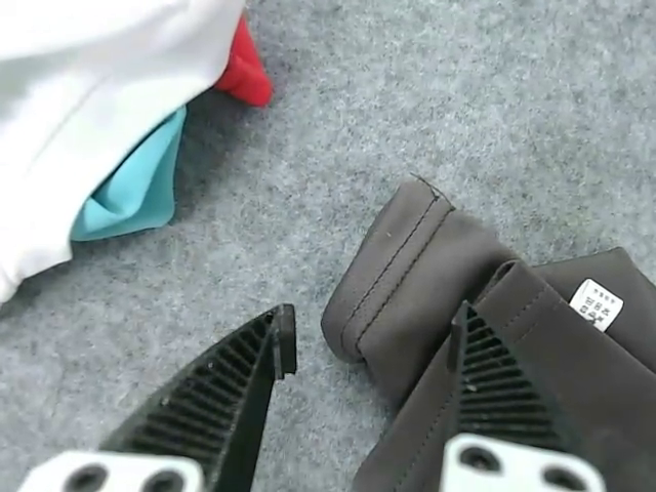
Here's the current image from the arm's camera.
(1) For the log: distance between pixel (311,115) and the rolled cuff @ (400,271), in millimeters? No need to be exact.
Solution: about 64 mm
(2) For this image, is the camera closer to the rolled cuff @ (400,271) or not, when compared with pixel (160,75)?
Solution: no
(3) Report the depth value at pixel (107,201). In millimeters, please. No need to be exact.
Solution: about 133 mm
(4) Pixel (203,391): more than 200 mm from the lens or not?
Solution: no
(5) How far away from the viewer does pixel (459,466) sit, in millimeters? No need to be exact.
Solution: about 73 mm
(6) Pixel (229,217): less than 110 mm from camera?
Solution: no
